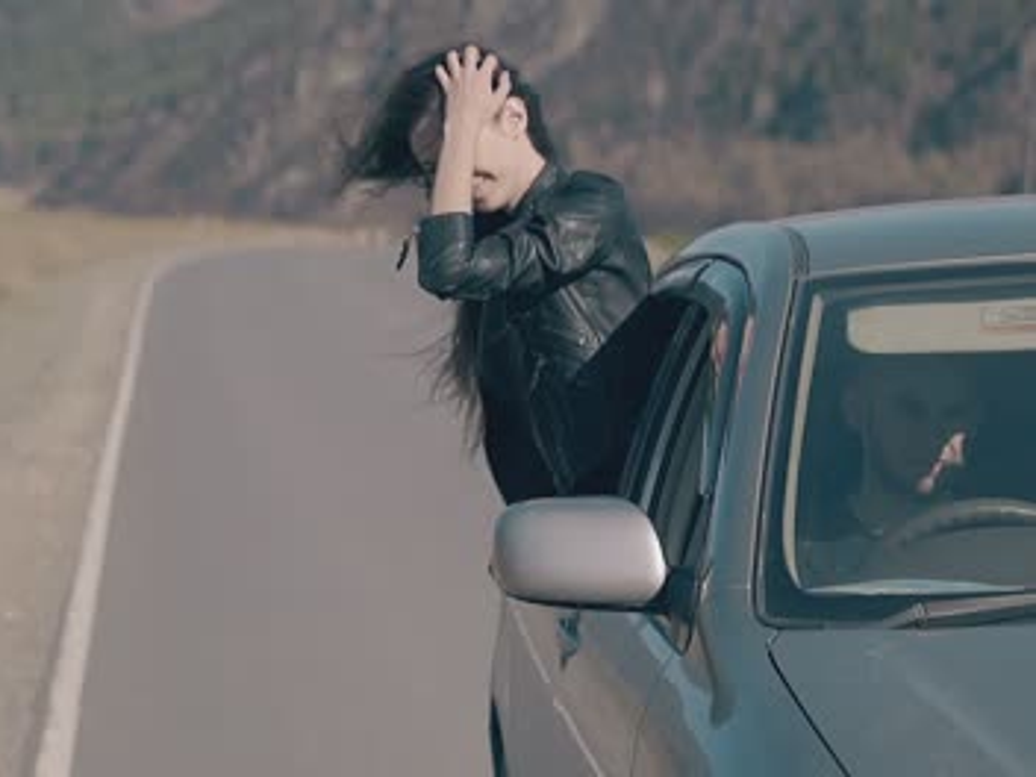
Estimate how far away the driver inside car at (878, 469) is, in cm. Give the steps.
Edges: (861, 361), (859, 570)
Actual size ≈ 32.2 cm
Size in pixels = √((861 - 859)² + (570 - 361)²) = 209 px
Focal length ≈ 2720 px
Depth = focal length · actual size / size in pixels = 2720 · 32.2 / 209 = 419.1 cm
